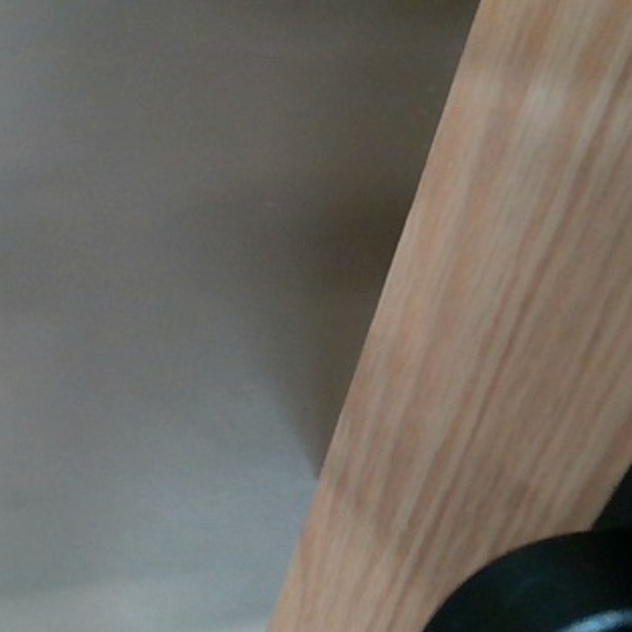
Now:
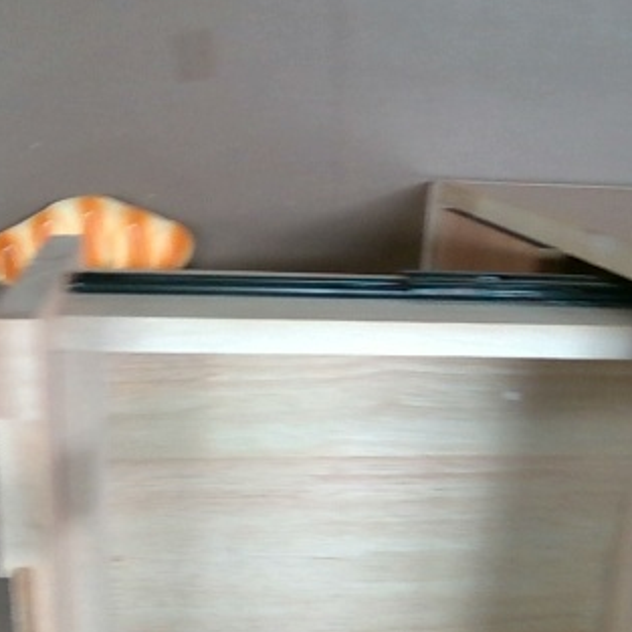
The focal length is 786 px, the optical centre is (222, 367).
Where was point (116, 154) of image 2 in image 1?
out of view
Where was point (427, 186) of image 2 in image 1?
out of view
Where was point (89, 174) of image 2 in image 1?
out of view
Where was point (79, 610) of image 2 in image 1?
out of view
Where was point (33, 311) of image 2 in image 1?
out of view
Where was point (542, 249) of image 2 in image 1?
out of view
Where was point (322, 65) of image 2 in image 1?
out of view
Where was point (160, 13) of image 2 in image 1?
out of view
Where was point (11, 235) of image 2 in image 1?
out of view
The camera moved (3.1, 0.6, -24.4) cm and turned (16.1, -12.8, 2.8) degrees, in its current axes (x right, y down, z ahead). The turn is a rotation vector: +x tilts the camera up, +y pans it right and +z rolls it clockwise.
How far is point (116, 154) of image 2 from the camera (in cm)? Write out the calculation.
Same point in image 1: out of view, so can't triangulate
Depth ≈ 52.3 cm
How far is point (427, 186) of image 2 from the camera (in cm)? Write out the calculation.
Same point in image 1: out of view, so can't triangulate
Depth ≈ 54.7 cm
